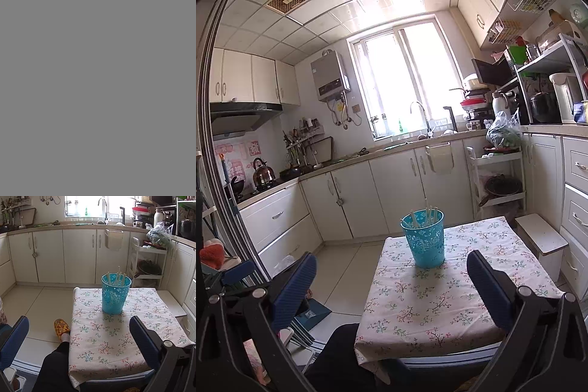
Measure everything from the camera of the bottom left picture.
Could you estimate how far the floral cloth at pixel (119, 338) is from the camera?
(A) 29.0 centimeters (B) 45.7 centimeters

B

20 centimeters: is the turquoise perforated holder at pixel (115, 295) farther than that from the camera?
(A) Yes (B) No

A

how much farther is the spot at (62, 325) compared to the spot at (69, 357)
(A) 200.6 centimeters (B) 53.6 centimeters (C) 103.7 centimeters

B

Estimate the camera's range to the spot at (31, 302).
(A) 124.1 centimeters (B) 67.3 centimeters (C) 229.0 centimeters (D) 36.5 centimeters

A

Give me the depth of the spot at (25, 280).
(A) 75.5 centimeters (B) 286.4 centimeters (C) 557.7 centimeters (D) 147.1 centimeters

D

Give an estimate of the distance between the turquoise perforated holder at pixel (115, 295) and the floral cloth at pixel (119, 338).
(A) 66.8 centimeters (B) 34.0 centimeters (C) 131.2 centimeters (D) 17.3 centimeters

D

